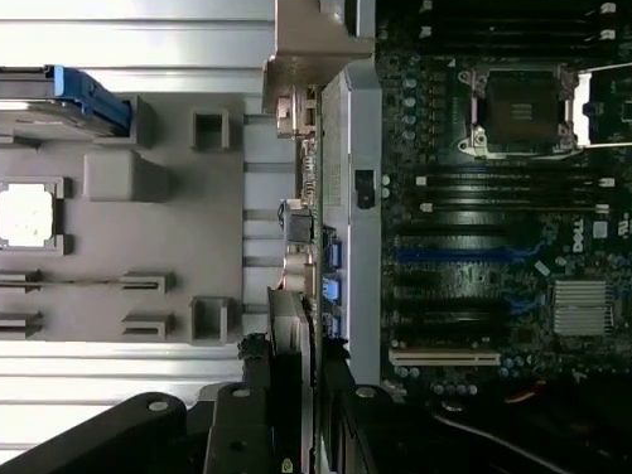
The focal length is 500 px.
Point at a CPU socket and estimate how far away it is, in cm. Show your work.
Position in the image: (521, 116)
Endpoints: (471, 112), (571, 110)
Span in pixels = √((571 − 471)² + (112 − 110)²) = 100 px
Real span ≈ 8.0 cm
Depth = focal length × real span ÷ span in pixels = 500 × 8.0 ÷ 100 = 40.0 cm
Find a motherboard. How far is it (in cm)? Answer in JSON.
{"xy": [526, 150], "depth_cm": 39.7}
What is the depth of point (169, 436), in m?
0.10
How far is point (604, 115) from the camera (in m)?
0.40
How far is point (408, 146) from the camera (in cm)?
39.7
